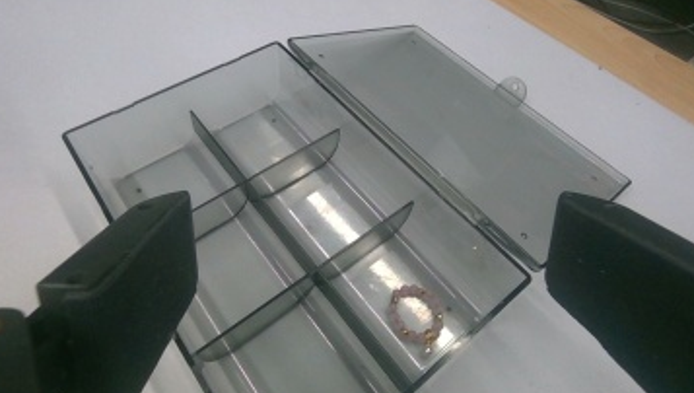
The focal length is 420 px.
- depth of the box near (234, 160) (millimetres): 245
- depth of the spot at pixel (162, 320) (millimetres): 78
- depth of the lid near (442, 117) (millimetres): 276
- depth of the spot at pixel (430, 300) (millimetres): 207
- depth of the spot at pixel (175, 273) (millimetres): 83
